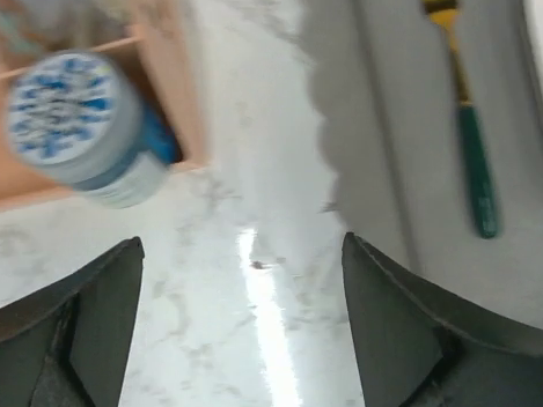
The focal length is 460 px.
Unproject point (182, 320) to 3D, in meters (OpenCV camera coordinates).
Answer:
(-0.062, 0.082, 0.315)

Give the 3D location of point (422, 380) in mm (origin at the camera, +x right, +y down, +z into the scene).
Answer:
(27, 32, 84)

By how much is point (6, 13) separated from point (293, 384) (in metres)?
0.289

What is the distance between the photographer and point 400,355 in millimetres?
96

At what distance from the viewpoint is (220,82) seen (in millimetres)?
307

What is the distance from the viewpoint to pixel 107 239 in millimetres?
318

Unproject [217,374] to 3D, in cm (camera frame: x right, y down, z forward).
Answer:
(-3.8, 11.8, 31.4)

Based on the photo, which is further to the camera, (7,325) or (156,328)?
(156,328)

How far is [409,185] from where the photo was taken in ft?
0.956

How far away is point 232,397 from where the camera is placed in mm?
314

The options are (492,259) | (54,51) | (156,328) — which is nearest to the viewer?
(54,51)

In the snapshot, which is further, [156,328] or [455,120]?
[156,328]

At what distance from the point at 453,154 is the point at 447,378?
23.8 centimetres

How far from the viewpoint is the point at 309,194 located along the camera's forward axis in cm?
30.4

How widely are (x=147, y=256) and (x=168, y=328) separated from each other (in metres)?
0.053

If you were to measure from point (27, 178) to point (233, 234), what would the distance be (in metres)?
0.144

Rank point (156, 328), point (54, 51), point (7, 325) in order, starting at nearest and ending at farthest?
point (7, 325) < point (54, 51) < point (156, 328)

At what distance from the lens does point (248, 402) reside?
313 mm

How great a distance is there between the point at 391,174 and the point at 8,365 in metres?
0.260

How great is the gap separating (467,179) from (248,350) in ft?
0.592

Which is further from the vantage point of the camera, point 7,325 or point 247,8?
point 247,8

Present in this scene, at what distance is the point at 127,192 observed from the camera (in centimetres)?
24.5

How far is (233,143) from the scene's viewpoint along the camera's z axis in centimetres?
30.8
